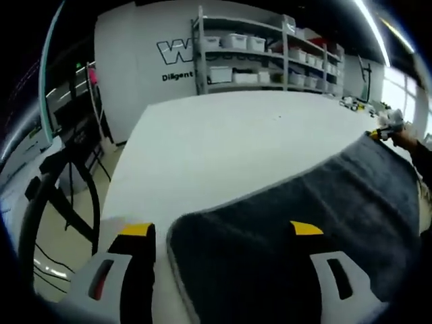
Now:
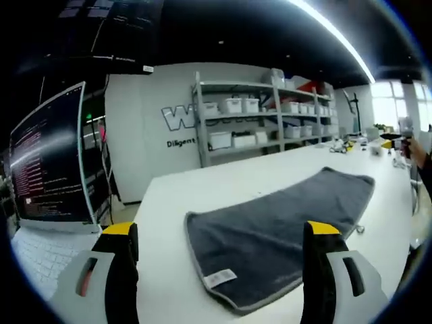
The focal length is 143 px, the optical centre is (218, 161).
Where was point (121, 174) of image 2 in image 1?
[113, 112]
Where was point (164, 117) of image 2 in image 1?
[160, 51]
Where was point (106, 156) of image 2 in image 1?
[96, 97]
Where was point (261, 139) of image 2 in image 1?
[264, 78]
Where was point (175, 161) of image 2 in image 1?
[170, 95]
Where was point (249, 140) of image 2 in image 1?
[251, 77]
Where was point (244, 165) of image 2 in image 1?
[248, 94]
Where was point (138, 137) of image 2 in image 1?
[131, 73]
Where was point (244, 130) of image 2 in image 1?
[246, 68]
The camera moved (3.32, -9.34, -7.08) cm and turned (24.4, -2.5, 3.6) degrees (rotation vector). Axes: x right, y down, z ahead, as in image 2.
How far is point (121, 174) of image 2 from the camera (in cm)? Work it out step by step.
In image 1: (113, 112)
Lens distortion: too large to triangulate
Estimated depth ≈ 228.1 cm
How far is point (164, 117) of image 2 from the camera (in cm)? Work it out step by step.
In image 1: (160, 51)
Lens distortion: too large to triangulate
Estimated depth ≈ 249.2 cm
